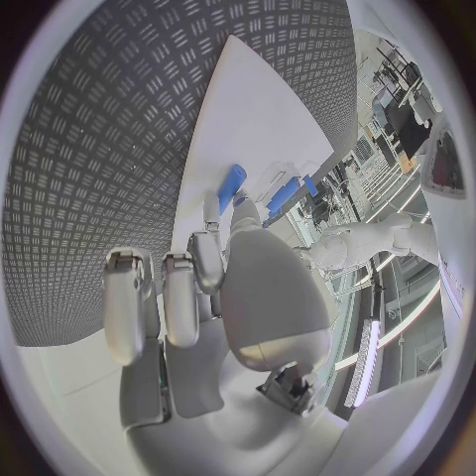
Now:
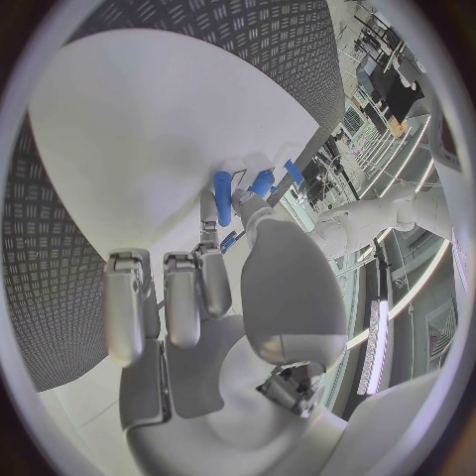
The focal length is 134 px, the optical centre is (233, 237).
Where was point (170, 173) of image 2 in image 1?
[248, 156]
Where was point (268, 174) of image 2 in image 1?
[295, 180]
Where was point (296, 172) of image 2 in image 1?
[312, 185]
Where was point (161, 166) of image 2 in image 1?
[247, 149]
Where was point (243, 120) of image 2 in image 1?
[292, 138]
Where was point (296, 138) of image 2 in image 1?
[315, 158]
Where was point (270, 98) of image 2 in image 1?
[309, 128]
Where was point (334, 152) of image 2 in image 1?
[343, 176]
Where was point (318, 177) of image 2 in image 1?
[325, 198]
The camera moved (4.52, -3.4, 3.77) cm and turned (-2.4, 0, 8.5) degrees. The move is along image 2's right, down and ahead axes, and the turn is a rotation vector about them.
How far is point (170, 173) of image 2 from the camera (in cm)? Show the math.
Same point in image 1: (248, 156)
Lens distortion: too large to triangulate
Depth: about 7.6 cm
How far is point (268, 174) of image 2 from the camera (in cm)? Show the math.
Same point in image 1: (295, 180)
Lens distortion: too large to triangulate
Depth: about 13.7 cm
